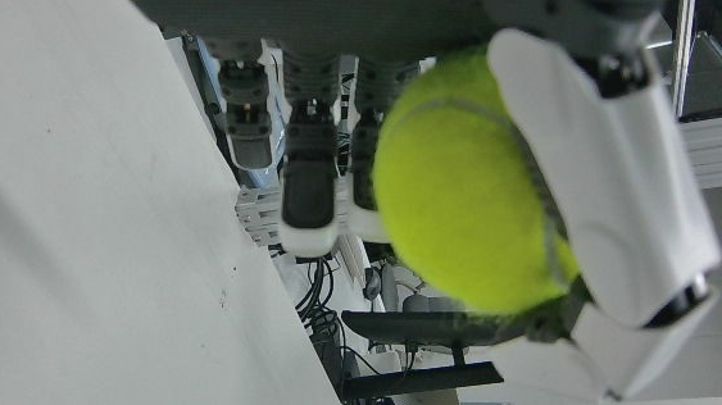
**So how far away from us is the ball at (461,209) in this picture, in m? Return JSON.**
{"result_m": 0.110}

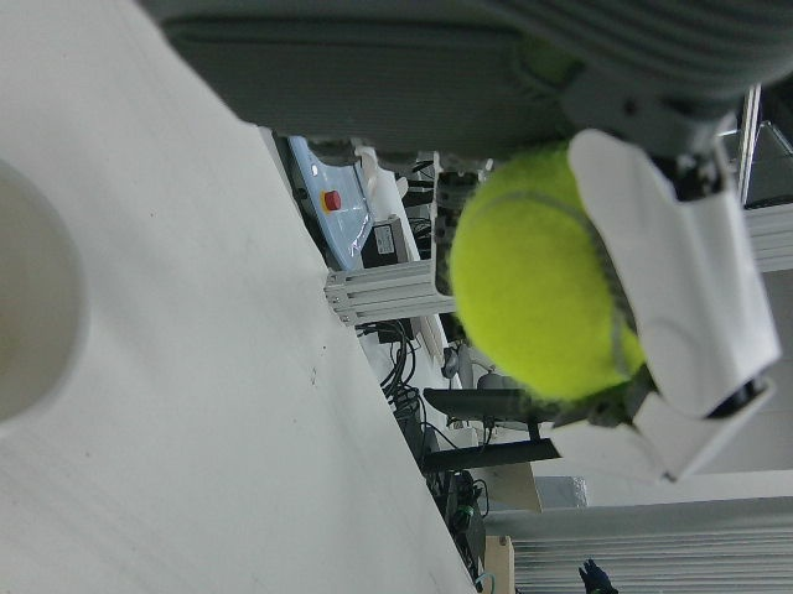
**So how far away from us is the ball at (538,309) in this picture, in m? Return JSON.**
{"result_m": 0.111}

